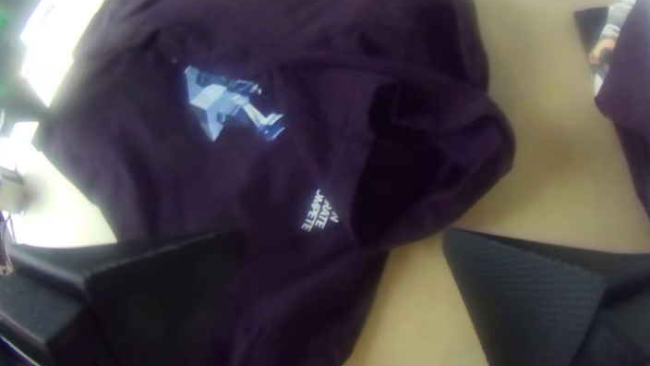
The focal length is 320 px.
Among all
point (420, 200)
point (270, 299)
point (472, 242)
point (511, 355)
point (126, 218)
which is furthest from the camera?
point (126, 218)

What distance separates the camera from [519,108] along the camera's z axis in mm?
240

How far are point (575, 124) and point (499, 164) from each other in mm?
122

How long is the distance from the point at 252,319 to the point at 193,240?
0.581ft

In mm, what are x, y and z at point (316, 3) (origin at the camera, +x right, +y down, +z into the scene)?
(-11, -173, 272)

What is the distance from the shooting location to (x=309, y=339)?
0.735ft

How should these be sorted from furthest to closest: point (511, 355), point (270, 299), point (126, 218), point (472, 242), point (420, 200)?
point (126, 218), point (270, 299), point (420, 200), point (472, 242), point (511, 355)

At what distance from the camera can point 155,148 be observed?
290 millimetres

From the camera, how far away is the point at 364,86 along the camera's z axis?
8.44 inches

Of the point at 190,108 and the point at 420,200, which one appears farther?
the point at 190,108

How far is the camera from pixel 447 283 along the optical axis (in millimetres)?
227

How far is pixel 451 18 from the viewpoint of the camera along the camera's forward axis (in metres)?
0.232

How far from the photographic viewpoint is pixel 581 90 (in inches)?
8.98

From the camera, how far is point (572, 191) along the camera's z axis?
216mm

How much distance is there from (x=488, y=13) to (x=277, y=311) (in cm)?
34.2

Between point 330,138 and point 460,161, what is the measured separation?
0.092 meters

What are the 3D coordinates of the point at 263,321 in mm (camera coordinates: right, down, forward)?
(-48, 105, 223)

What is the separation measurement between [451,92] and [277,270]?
0.182 m

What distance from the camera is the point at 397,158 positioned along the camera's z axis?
0.201 m

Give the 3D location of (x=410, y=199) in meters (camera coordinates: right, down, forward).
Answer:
(0.053, 0.011, 0.195)

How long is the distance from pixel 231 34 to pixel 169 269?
282 millimetres

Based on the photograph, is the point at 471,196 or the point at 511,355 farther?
the point at 471,196

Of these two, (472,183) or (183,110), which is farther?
(183,110)
